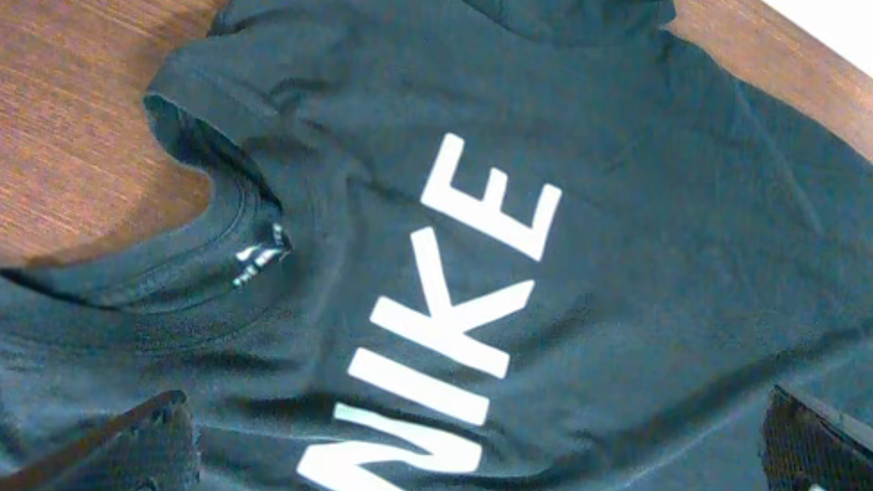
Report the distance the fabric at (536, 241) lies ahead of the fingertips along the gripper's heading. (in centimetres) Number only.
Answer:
24.3
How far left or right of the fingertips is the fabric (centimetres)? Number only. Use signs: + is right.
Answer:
3.3
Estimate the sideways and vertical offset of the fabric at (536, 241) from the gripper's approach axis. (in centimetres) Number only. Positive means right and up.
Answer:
(3.3, -10.0)
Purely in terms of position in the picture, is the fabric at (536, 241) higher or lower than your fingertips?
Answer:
higher
